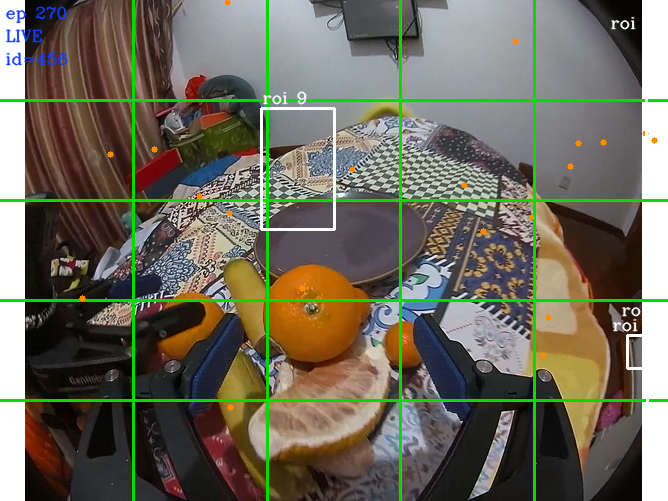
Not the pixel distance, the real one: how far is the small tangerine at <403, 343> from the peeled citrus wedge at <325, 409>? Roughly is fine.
3 inches

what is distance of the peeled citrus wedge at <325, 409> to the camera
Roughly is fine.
4 inches

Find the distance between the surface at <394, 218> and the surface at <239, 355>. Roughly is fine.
9 inches

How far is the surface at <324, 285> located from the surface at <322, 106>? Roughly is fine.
60 inches

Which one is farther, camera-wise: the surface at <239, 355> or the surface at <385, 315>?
The surface at <385, 315>

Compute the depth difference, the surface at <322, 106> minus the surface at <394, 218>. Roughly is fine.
41 inches

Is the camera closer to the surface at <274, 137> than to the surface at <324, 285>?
No

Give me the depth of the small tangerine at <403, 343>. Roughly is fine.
6 inches

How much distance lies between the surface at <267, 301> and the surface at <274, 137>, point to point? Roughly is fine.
69 inches

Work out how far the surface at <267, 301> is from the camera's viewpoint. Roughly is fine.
6 inches

